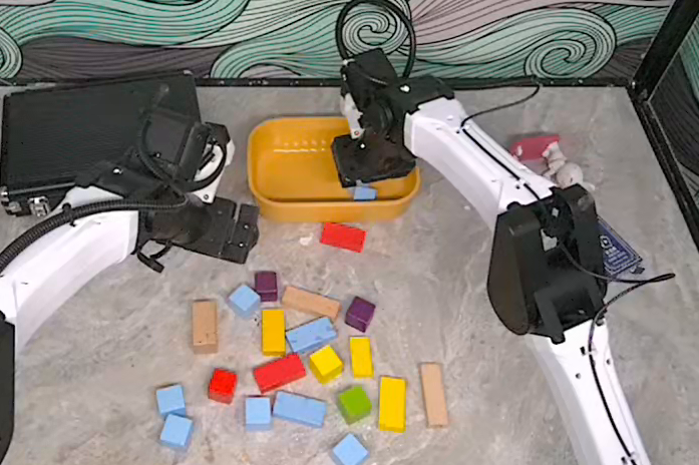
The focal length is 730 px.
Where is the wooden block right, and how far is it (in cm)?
(435, 385), 89.1 cm
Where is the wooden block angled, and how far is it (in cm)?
(293, 297), 97.6 cm
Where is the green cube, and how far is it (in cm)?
(354, 404), 87.1 cm
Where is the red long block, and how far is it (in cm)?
(287, 369), 91.1 cm
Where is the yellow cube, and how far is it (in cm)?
(328, 366), 89.6 cm
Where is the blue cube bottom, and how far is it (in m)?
(349, 455), 0.824 m
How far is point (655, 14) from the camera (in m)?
1.178
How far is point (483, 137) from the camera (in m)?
0.743
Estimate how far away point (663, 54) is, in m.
1.207
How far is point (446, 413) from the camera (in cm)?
87.2
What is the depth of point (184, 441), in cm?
83.1
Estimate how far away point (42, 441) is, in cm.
85.8
